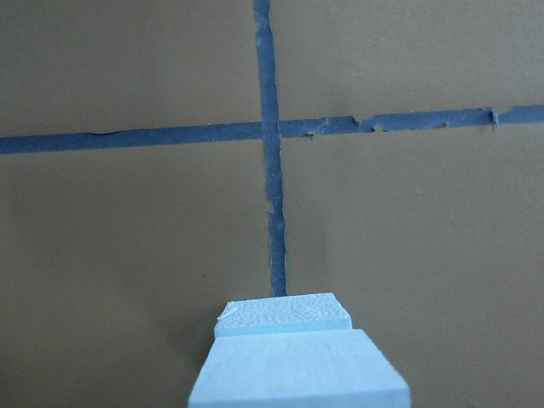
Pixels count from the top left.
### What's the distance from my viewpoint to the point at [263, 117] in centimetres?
22.7 cm.

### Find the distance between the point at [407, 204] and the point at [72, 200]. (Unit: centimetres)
19.2 cm.

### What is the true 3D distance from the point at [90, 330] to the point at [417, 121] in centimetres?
22.3 cm.

